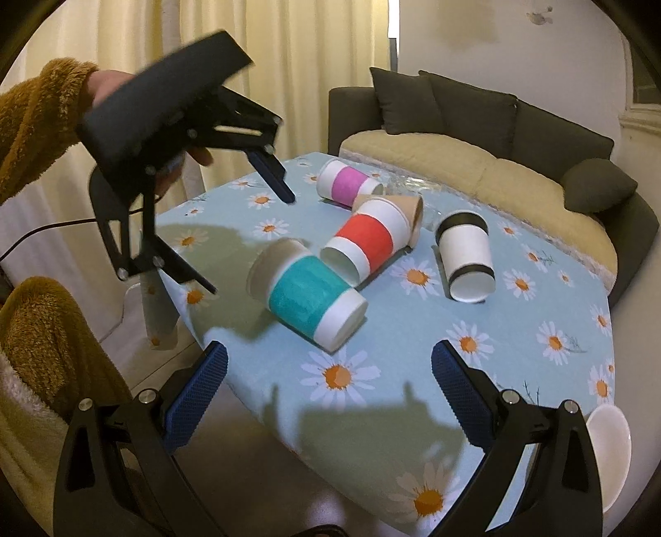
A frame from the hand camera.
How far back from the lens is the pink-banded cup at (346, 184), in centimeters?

approx. 37.4 cm

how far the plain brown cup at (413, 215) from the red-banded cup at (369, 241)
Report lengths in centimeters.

approx. 8.1 cm

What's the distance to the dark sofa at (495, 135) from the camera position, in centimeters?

approx. 87.7 cm

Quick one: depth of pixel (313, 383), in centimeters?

approx. 19.7 cm

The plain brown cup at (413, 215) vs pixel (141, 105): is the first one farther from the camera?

yes

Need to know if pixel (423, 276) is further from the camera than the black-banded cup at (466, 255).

yes

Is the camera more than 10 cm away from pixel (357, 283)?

yes

